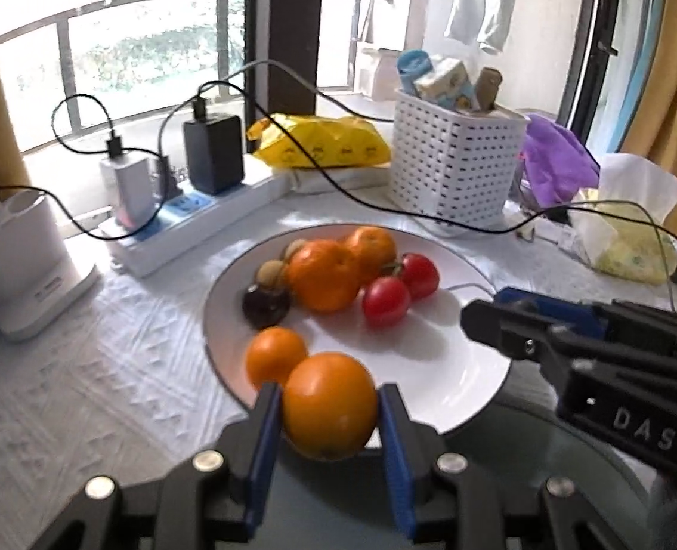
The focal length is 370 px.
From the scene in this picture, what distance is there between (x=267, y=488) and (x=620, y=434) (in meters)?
0.091

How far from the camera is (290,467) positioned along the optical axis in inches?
6.05

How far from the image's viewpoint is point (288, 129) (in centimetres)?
33.1

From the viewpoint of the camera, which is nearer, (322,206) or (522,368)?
(522,368)

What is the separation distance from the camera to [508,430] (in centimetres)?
17.4

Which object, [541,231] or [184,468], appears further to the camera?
[541,231]

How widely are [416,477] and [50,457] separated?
0.193 meters

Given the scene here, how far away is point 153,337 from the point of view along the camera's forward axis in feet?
0.694

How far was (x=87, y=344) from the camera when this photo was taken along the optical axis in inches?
7.82

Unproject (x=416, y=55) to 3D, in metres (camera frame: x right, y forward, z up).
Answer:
(0.069, 0.278, 0.196)

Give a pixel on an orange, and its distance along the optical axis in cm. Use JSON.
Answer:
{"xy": [330, 404], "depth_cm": 10.1}

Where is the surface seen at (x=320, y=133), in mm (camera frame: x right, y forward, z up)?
(-17, 339, 138)

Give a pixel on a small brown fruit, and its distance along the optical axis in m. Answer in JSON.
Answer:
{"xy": [271, 274], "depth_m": 0.224}

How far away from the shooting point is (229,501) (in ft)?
0.218

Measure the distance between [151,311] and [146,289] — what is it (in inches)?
1.04

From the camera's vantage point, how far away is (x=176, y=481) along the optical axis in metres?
0.065

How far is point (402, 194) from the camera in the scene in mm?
347

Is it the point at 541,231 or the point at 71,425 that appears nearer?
the point at 71,425

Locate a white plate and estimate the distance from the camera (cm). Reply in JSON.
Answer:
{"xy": [449, 360], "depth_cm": 20.3}

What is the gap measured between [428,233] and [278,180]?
5.94 inches

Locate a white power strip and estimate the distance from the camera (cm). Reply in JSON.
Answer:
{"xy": [198, 222], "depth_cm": 28.3}
